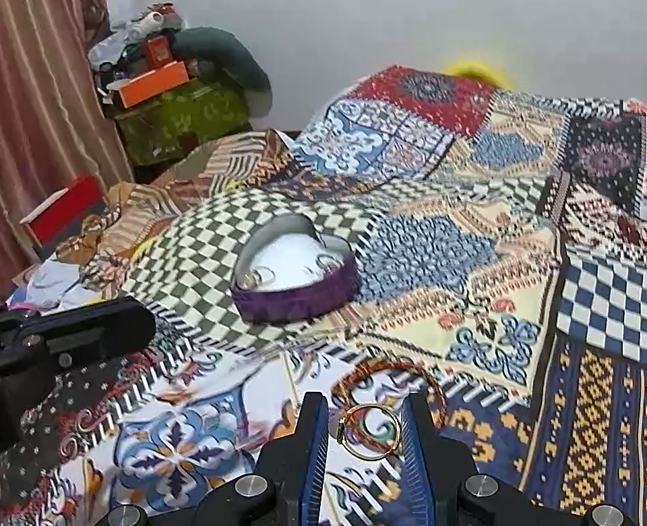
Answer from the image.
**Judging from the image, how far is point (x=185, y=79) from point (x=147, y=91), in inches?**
6.2 in or so.

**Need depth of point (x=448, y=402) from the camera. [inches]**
It's roughly 8.2 in from the lens.

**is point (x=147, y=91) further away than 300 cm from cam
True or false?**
False

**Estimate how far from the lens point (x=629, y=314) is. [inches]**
Somewhere near 9.8 in.

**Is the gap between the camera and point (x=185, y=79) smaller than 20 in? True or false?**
False

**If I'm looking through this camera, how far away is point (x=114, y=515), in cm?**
It's roughly 6.4 cm from the lens.

